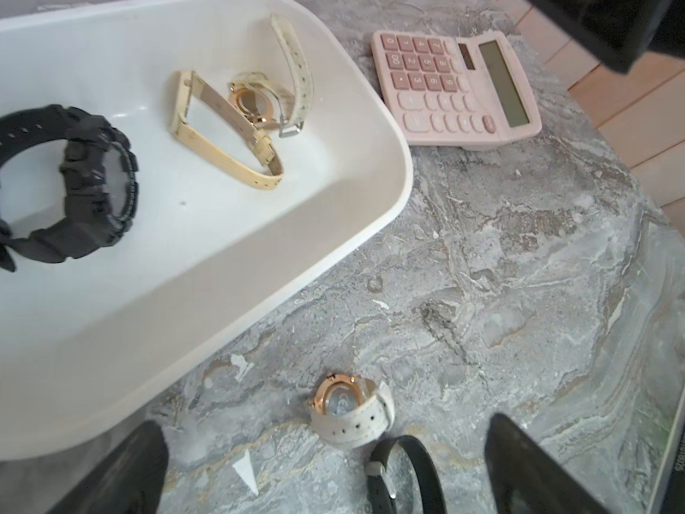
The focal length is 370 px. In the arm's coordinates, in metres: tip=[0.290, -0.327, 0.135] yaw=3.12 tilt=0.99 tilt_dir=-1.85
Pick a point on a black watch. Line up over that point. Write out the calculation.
Black watch: pixel (48, 184)
Where the gripper would land: (243, 431)
Offset right in the image ≈ -0.116 m
Offset up in the image ≈ 0.111 m
Image right, in the arm's axes = (cos(yaw), sin(yaw)) = (cos(3.12), sin(3.12)) = (-1.000, 0.022)
Image up, in the arm's axes = (-sin(yaw), cos(yaw)) = (-0.022, -1.000)
Move = offset right × image right + offset up × image up = -0.116 × (-1.000, 0.022) + 0.111 × (-0.022, -1.000) = (0.114, -0.114) m
Goal = tip + move = (0.290, -0.327) + (0.114, -0.114) = (0.404, -0.441) m
Distance to move = √(0.114² + (-0.114)²) = 0.161 m
Lined up already (within 0.02 m)? 0.161 ≥ 0.02, so no
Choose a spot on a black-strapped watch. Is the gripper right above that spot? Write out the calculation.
Black-strapped watch: pixel (406, 480)
Where the gripper would land: (243, 431)
Offset right in the image ≈ 0.099 m
Offset up in the image ≈ -0.025 m
Image right, in the arm's axes = (cos(yaw), sin(yaw)) = (cos(3.12), sin(3.12)) = (-1.000, 0.022)
Image up, in the arm's axes = (-sin(yaw), cos(yaw)) = (-0.022, -1.000)
Move = offset right × image right + offset up × image up = 0.099 × (-1.000, 0.022) + (-0.025) × (-0.022, -1.000) = (-0.098, 0.027) m
Goal = tip + move = (0.290, -0.327) + (-0.098, 0.027) = (0.192, -0.300) m
Distance to move = √((-0.098)² + 0.027²) = 0.102 m
Lined up (within 0.02 m)? 0.102 ≥ 0.02, so no
